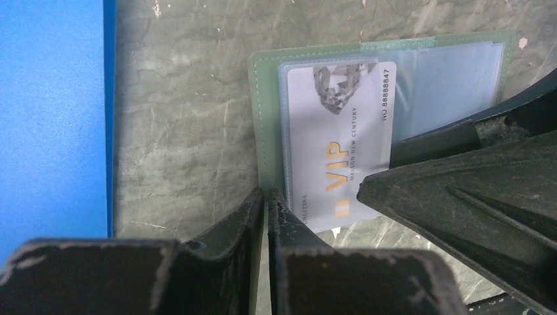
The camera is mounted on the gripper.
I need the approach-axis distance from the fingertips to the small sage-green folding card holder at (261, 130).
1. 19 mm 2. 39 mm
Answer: 1
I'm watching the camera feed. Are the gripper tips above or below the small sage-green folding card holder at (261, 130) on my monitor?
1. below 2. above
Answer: 1
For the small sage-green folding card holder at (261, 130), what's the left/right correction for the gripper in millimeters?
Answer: Left by 2 mm.
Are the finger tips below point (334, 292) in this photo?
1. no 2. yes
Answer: 1
